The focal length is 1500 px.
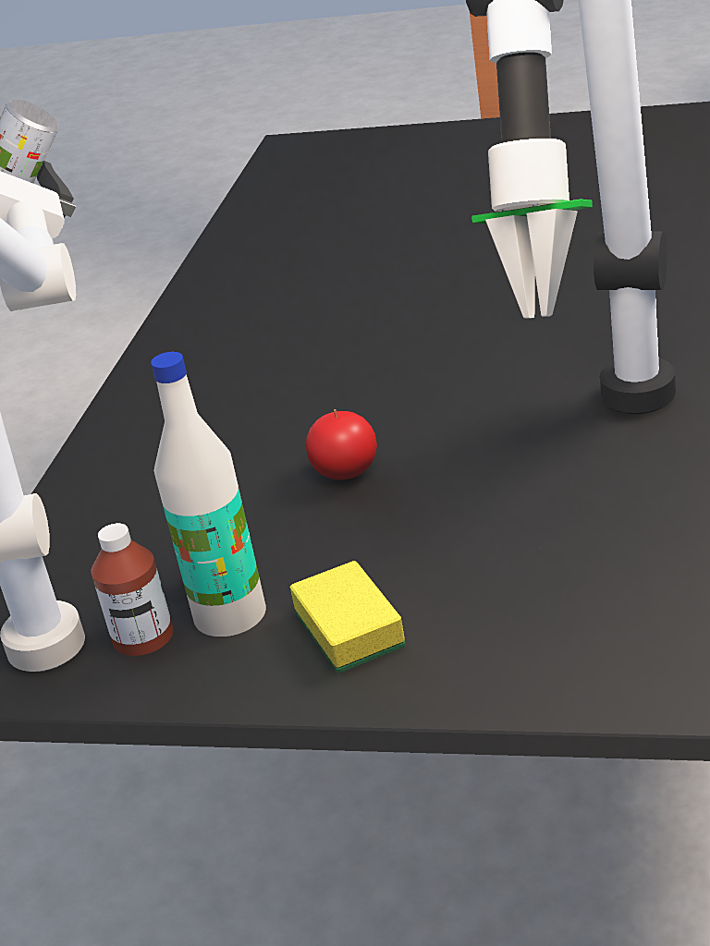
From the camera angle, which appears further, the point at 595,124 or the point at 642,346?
the point at 642,346

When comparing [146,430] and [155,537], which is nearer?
[155,537]

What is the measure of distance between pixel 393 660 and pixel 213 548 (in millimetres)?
207

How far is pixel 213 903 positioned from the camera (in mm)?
2141

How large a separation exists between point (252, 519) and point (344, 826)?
0.719 metres

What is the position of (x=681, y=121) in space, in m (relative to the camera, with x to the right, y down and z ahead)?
(0.546, -0.588, 2.512)

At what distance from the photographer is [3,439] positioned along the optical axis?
1425mm

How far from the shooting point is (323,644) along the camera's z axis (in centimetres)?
146.3

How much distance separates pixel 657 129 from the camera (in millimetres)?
2497

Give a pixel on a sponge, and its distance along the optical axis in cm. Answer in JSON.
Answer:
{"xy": [348, 616], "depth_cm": 146.1}

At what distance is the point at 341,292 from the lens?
215.8cm

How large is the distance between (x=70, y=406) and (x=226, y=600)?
2.060 m

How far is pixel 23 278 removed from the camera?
5.011ft

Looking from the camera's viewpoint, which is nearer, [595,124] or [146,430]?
[595,124]

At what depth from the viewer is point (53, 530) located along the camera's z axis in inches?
68.52

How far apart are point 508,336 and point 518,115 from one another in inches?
29.32

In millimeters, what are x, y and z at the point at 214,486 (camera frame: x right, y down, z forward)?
(-134, 13, 1435)

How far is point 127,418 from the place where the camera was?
1.940 meters
